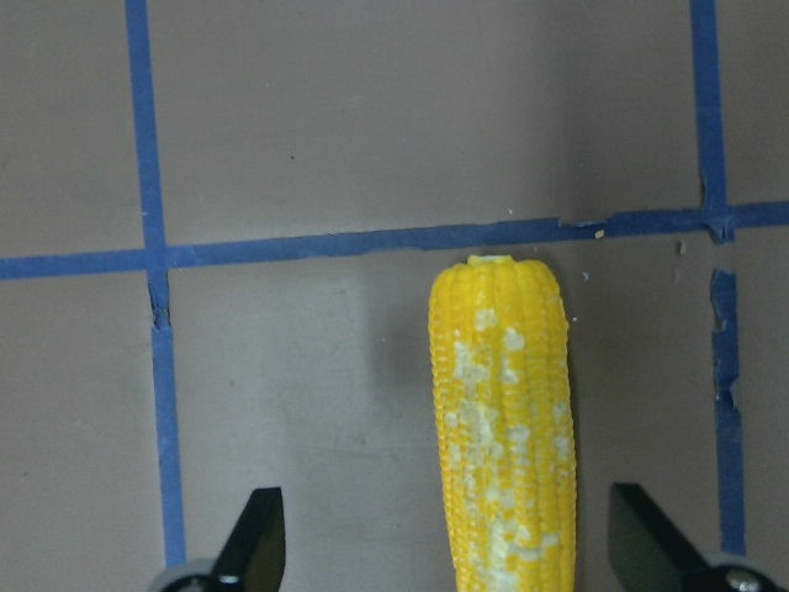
Could you work out how far sideways the hand needs to shift to line up with the bright yellow corn cob seen at <497, 311>, in mm? Write numbers in words.
Right twenty-one millimetres.
How far is the bright yellow corn cob seen at <497, 311> in front of your fingers, counting only the gripper's forward direction, in mm? Write numbers in words.
Forty millimetres.
